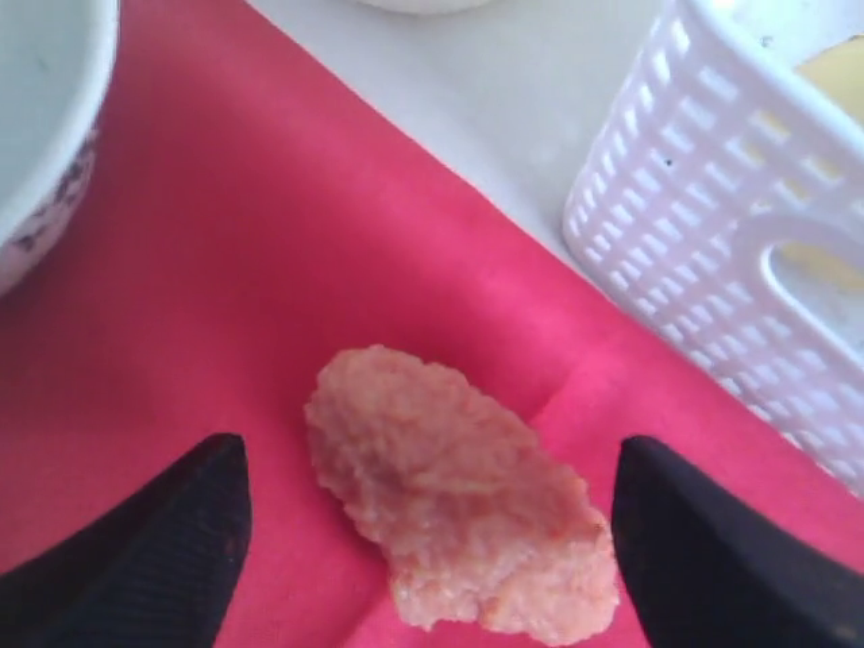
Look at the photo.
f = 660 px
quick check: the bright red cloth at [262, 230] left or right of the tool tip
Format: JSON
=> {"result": "left"}
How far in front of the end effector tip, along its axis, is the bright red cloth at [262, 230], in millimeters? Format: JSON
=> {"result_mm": 54}
